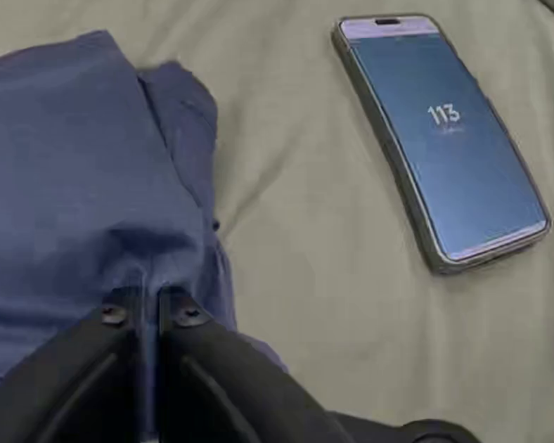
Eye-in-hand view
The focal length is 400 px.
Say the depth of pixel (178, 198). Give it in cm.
Roughly 13.3 cm.
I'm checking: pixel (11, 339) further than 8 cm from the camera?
Yes.
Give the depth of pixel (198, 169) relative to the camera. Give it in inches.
Close to 5.9 in.
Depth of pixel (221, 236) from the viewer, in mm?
Depth: 159 mm.
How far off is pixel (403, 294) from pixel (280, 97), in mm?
Looks like 108 mm.
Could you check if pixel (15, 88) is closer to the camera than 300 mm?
Yes.
